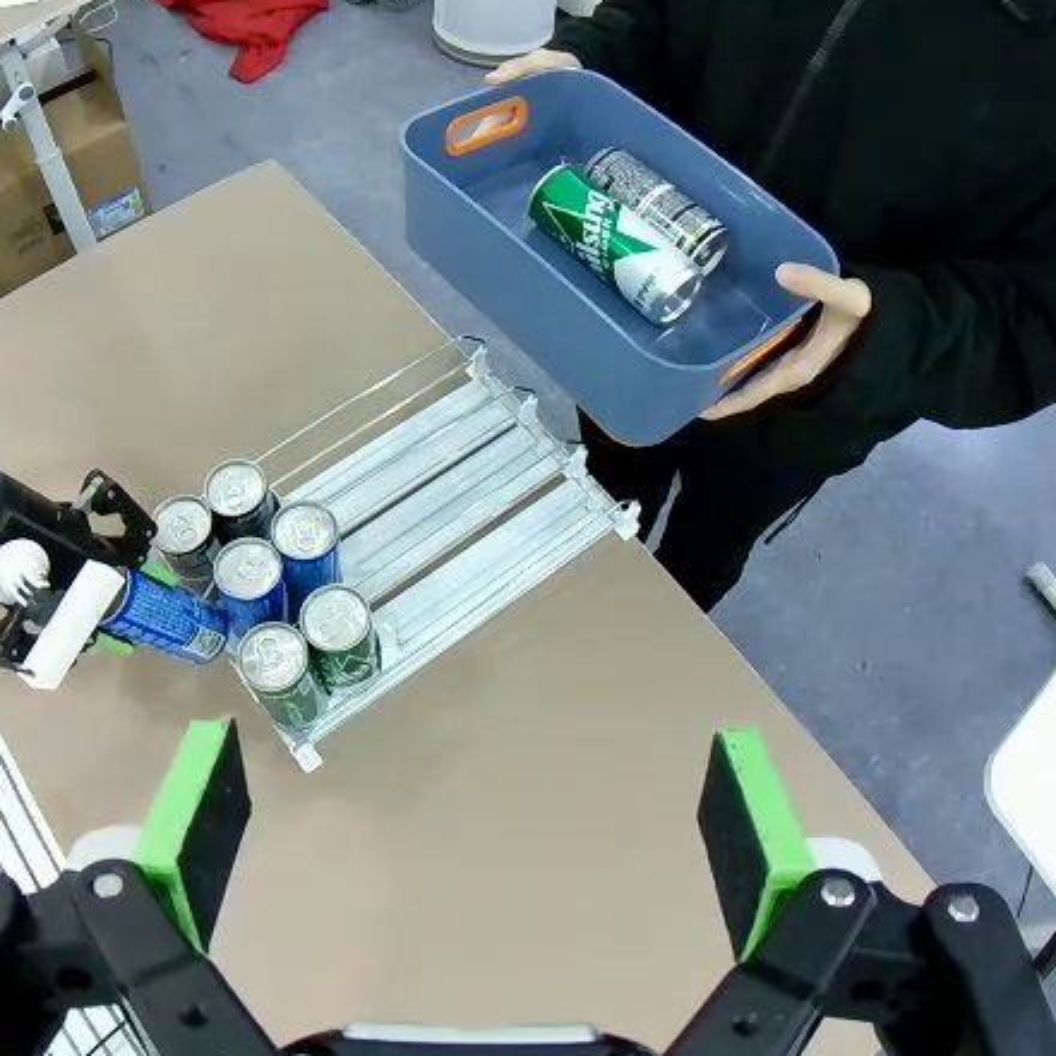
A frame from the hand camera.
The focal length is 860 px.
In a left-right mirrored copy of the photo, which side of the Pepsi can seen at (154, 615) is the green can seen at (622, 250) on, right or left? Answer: left
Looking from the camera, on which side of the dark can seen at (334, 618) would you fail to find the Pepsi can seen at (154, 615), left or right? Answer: right
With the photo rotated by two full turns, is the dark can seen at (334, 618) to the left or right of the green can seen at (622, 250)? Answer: left
